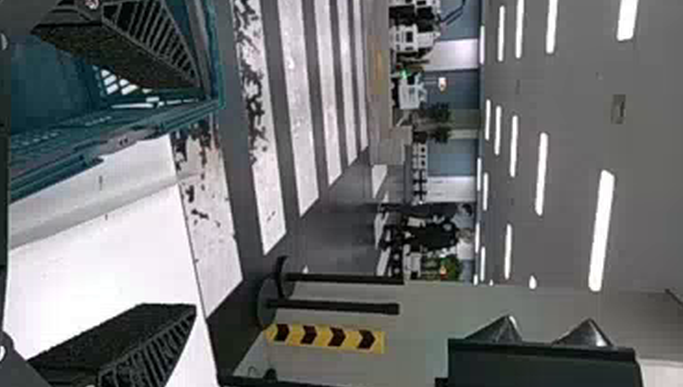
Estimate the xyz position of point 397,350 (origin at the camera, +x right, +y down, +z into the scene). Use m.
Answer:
(0.343, 0.973, 2.465)

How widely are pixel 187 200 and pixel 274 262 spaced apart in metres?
1.093

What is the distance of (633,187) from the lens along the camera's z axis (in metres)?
3.217

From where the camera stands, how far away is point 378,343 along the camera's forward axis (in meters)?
2.468

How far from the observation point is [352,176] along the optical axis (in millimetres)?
5269

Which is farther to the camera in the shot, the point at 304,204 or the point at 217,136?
the point at 304,204

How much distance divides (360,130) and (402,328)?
11.854 feet

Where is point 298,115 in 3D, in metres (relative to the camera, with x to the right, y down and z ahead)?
(-0.347, -0.636, 3.290)

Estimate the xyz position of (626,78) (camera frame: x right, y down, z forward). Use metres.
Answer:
(2.425, -0.979, 3.373)

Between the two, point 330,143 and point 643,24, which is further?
point 330,143

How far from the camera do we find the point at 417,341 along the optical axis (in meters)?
2.438

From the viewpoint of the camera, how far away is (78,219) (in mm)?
410

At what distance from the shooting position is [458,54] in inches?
485.88

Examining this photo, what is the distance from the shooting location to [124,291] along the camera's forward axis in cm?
49.9

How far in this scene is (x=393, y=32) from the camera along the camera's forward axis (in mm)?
8313

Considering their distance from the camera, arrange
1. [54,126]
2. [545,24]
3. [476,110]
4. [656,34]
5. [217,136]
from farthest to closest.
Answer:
[476,110] → [545,24] → [656,34] → [217,136] → [54,126]

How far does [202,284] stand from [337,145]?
283.1cm

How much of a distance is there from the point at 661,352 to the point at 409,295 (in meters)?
1.484

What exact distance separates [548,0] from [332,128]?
3874 millimetres

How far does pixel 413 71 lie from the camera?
354.11 inches

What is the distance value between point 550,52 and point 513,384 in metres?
5.313

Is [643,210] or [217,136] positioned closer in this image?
[217,136]

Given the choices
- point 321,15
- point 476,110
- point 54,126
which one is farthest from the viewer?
point 476,110
